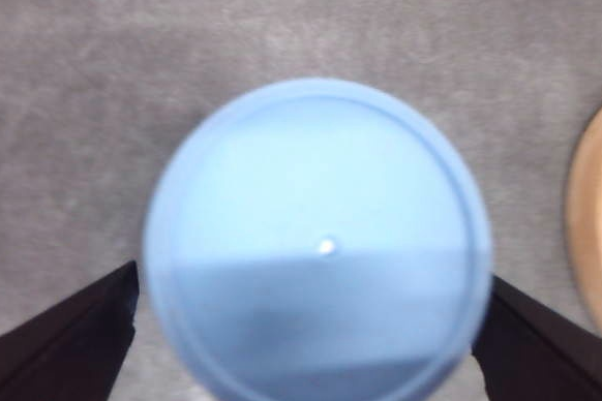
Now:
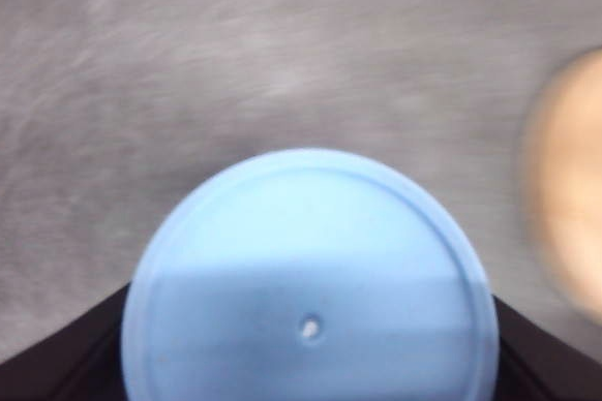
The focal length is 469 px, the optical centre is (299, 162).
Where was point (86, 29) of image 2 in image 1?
[93, 19]
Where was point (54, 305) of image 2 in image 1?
hidden
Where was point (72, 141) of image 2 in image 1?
[72, 139]
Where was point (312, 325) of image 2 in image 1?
moved
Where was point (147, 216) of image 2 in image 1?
hidden
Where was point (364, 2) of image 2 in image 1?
[387, 9]
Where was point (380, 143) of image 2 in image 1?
hidden
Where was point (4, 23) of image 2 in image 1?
[4, 7]
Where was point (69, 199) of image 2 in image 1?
[66, 203]
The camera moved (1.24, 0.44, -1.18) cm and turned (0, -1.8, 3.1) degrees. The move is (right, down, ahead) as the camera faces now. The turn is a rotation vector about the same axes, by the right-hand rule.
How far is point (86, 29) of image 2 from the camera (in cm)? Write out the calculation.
Match in image 1: (93, 19)
Lens distortion: small
Without the rotation = (93, 19) rotated by (0, 1.8, -3.1) degrees = (103, 32)
Disparity in x = 103 - 86 = 17 px
Pixels from centre = 103 - 299 = -196 px
Depth = (focal length * move right - pixels from centre * move ahead) / disparity = (469 * 1.24 - (-196) * (-1.18)) / 17 = (581.56 - 231.28) / 17 = 350.28 / 17 = 20.6 cm
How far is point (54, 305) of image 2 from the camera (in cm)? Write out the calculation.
Match in image 1: hidden, so can't triangulate
Estimated depth ≈ 18.3 cm
